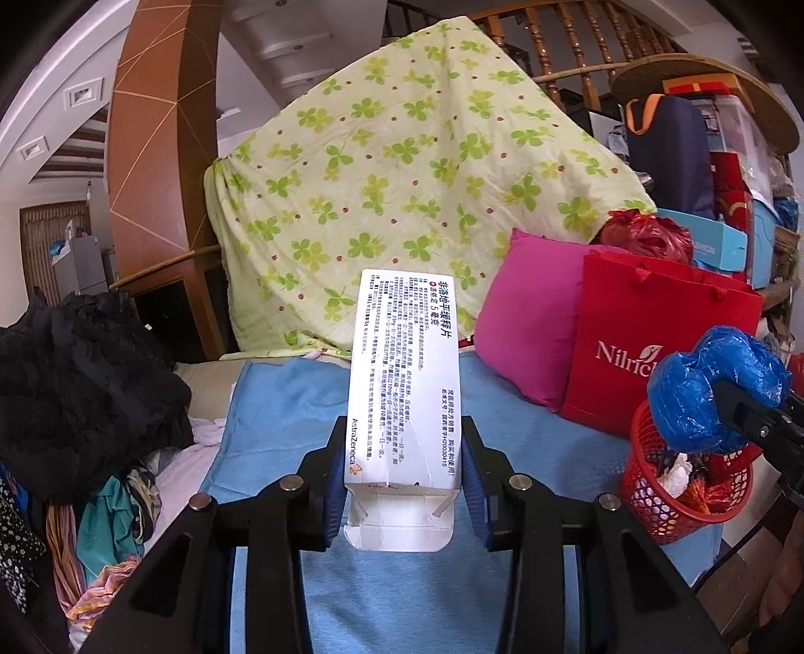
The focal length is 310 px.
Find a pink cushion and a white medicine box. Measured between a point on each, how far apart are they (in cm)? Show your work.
Pink cushion: pixel (528, 327), depth ≈ 62.0 cm
White medicine box: pixel (405, 373), depth ≈ 11.4 cm
Difference across the image ≈ 27.4 cm
Depth difference = 62.0 - 11.4 = 50.6 cm
Straight-line distance = sqrt(difference across the image^2 + depth difference^2) = sqrt(27.4^2 + 50.6^2) = 57.5 cm
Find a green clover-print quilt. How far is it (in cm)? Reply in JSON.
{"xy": [402, 176], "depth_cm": 99.1}
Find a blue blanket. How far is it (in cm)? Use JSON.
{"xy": [312, 403], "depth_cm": 72.5}
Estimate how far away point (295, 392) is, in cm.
73.5
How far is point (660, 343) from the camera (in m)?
0.35
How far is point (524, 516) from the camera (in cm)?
6.4
